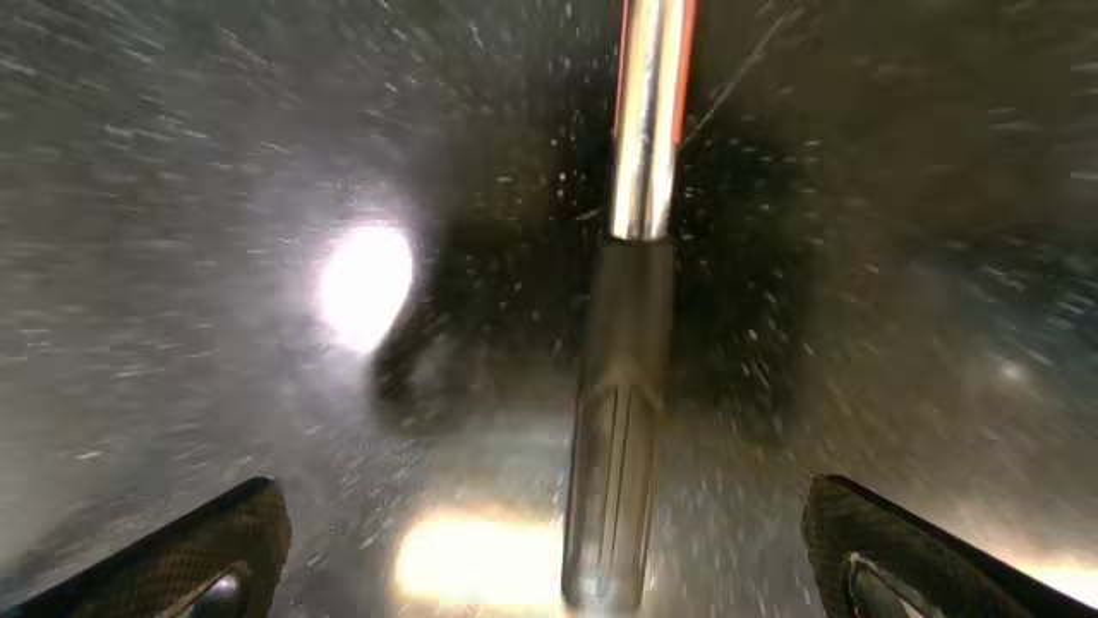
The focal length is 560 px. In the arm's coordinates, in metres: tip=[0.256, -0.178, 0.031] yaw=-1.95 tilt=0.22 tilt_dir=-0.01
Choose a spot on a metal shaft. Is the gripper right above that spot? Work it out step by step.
Metal shaft: at (649, 119)
Going straight down, the gripper lands at: (558, 423)
Offset right in the picture ~ 0.014 m
Offset up in the picture ~ 0.063 m
Picture right, in the arm's axes = (cos(yaw), sin(yaw)) = (cos(-1.95), sin(-1.95)) = (-0.370, -0.929)
Picture up, in the arm's axes = (-sin(yaw), cos(yaw)) = (0.929, -0.370)
Move = offset right * picture right + offset up * picture up = 0.014 * (-0.370, -0.929) + 0.063 * (0.929, -0.370) = (0.053, -0.036) m
Target = tip + move = (0.256, -0.178) + (0.053, -0.036) = (0.309, -0.214) m
Length of the move = sqrt(0.053**2 + (-0.036)**2) = 0.064 m
Lined up (within 0.02 m)? 0.064 >= 0.02, so no
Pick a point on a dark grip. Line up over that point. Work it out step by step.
Dark grip: at (613, 412)
Going straight down, the gripper lands at: (558, 423)
Offset right in the picture ~ 0.011 m
Offset up in the picture ~ 0.011 m
Picture right, in the arm's axes = (cos(yaw), sin(yaw)) = (cos(-1.95), sin(-1.95)) = (-0.370, -0.929)
Picture up, in the arm's axes = (-sin(yaw), cos(yaw)) = (0.929, -0.370)
Move = offset right * picture right + offset up * picture up = 0.011 * (-0.370, -0.929) + 0.011 * (0.929, -0.370) = (0.006, -0.014) m
Target = tip + move = (0.256, -0.178) + (0.006, -0.014) = (0.262, -0.192) m
Length of the move = sqrt(0.006**2 + (-0.014)**2) = 0.015 m
Lined up to begin with (within 0.02 m)? 0.015 < 0.02, so yes
